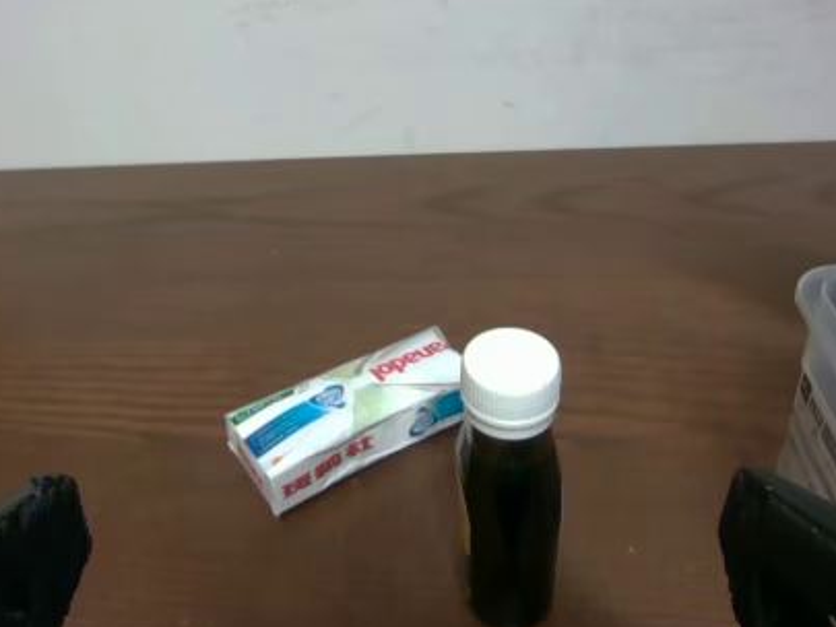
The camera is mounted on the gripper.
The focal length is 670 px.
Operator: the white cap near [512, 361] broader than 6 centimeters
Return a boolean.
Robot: False
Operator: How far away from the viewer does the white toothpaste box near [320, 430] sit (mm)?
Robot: About 288 millimeters from the camera.
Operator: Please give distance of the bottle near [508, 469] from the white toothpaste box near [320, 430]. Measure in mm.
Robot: Just about 110 millimeters.
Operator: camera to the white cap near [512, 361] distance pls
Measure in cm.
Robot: 19.7 centimeters from the camera.
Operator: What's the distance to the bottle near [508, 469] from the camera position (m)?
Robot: I'd estimate 0.200 meters.
